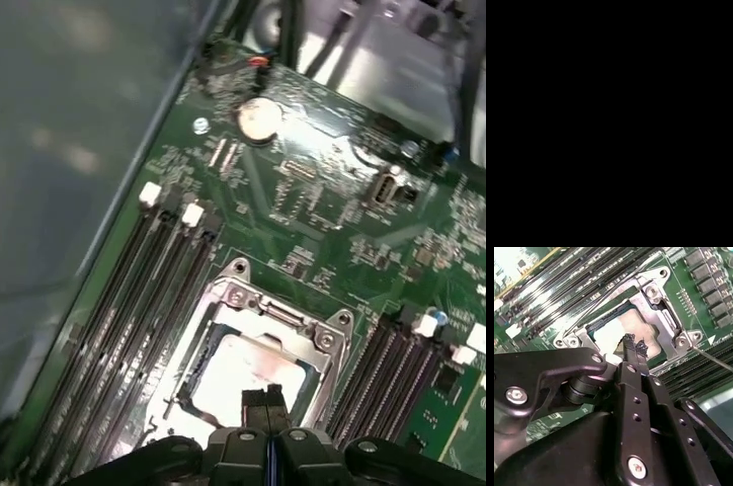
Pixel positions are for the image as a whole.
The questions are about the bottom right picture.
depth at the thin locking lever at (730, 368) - 0.194 metres
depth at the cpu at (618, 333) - 0.177 metres
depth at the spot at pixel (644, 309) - 0.162 metres
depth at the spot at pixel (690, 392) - 0.210 metres
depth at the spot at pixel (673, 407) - 0.101 metres
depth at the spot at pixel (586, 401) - 0.110 metres
